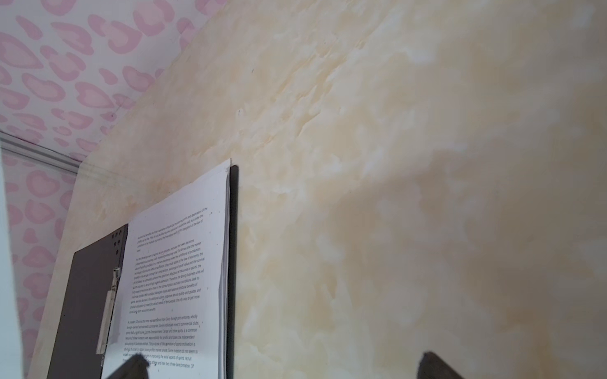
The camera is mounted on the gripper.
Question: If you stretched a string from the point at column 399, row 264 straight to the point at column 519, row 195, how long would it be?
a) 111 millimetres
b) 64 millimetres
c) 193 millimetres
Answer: b

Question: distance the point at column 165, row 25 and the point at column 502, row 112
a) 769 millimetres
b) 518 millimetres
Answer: b

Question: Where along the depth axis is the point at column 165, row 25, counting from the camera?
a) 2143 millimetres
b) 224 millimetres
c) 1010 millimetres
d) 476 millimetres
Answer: d

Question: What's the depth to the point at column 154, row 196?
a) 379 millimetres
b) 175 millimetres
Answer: a

